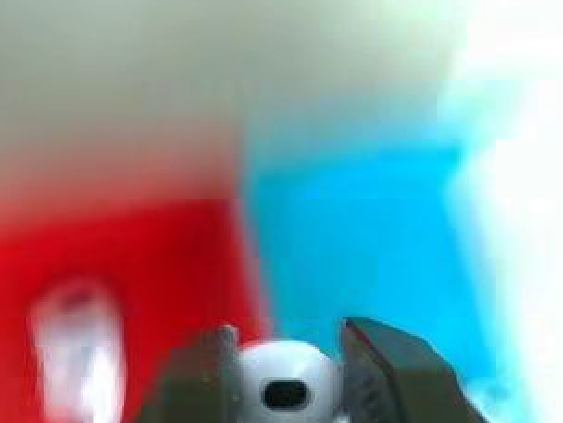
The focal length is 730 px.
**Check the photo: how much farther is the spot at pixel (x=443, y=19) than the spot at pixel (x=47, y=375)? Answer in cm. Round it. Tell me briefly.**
By about 8 centimetres.

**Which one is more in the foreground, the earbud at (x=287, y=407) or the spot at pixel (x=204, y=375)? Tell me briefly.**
It's the spot at pixel (x=204, y=375).

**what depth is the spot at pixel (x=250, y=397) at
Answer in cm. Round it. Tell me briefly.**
The spot at pixel (x=250, y=397) sits about 10 centimetres away.

